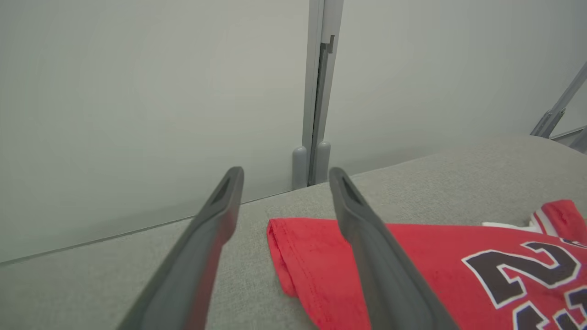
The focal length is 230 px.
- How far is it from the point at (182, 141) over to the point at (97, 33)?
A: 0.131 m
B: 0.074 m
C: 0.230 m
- C
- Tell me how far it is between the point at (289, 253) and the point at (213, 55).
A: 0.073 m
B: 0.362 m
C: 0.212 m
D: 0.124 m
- B
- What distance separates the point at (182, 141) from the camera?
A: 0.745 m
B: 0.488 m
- B
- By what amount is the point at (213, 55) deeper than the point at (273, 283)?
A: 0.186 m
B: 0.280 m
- A
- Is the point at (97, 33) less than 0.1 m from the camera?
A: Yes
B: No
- B
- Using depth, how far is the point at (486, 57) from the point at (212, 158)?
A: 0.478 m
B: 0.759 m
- B
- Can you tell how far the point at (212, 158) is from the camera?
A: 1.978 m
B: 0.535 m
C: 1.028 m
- B
